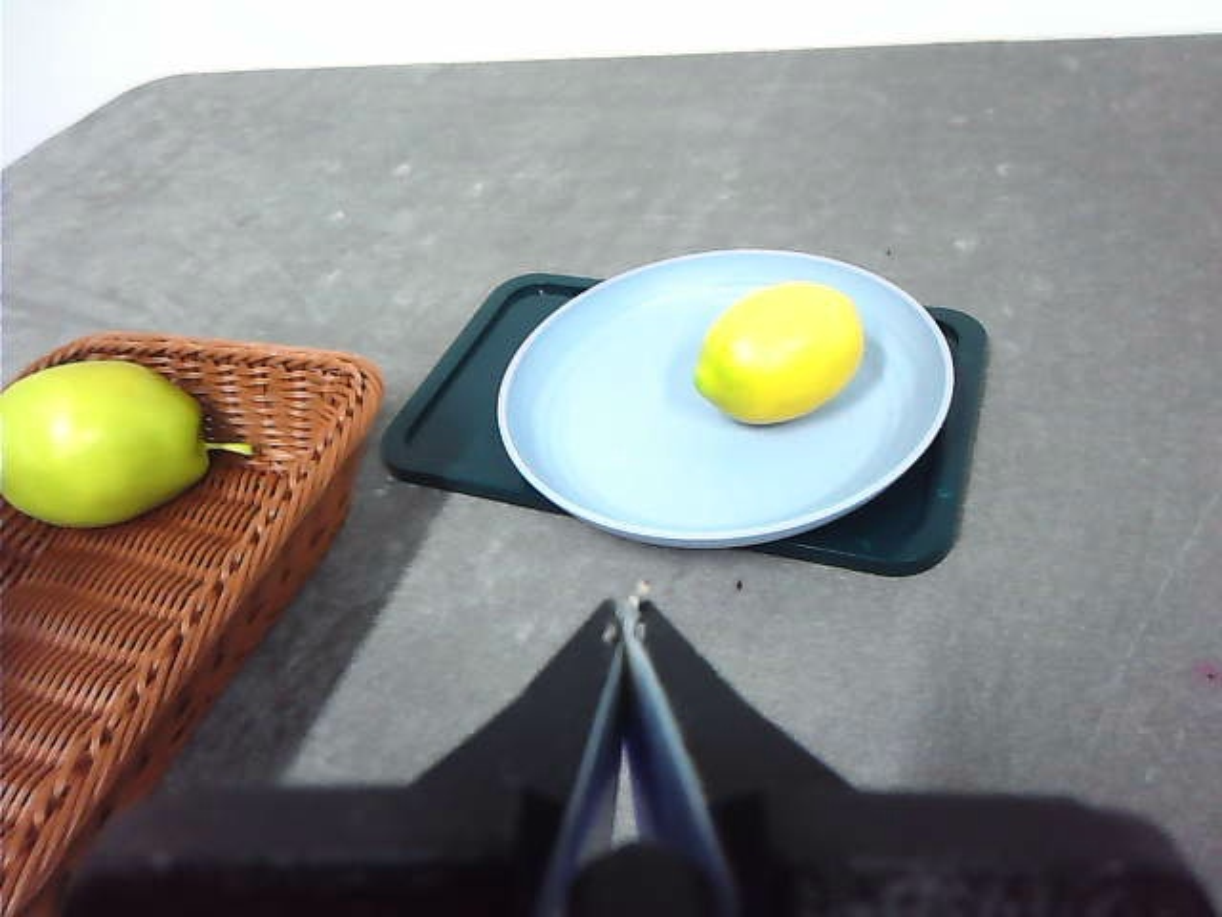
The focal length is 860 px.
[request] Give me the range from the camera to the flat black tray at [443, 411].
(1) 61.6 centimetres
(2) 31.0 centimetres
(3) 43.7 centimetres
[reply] 3
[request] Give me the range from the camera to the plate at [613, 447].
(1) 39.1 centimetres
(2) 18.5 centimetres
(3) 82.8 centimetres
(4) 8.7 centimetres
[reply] 1
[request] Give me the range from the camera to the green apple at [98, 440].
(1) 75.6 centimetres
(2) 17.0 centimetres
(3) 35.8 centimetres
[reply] 3
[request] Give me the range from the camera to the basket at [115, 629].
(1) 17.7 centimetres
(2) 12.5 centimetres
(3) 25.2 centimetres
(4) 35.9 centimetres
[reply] 4
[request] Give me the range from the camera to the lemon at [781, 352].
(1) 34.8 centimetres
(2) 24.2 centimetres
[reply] 1
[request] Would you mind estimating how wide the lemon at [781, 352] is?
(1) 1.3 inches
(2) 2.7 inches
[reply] 2
